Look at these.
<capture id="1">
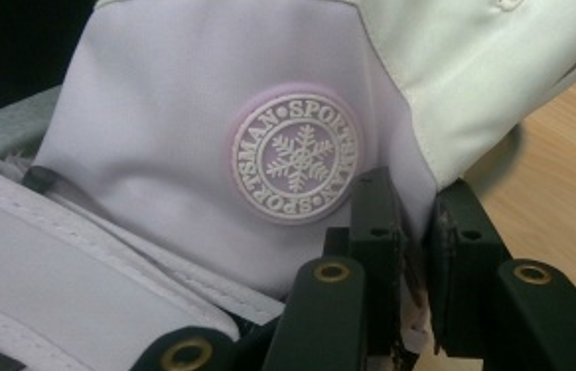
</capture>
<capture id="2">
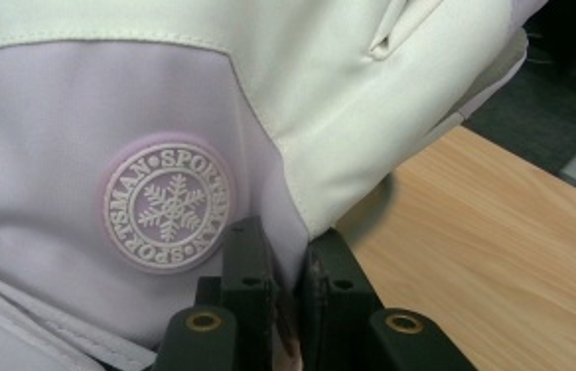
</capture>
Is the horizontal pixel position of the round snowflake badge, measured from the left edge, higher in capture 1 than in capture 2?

yes

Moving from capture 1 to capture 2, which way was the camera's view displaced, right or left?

right

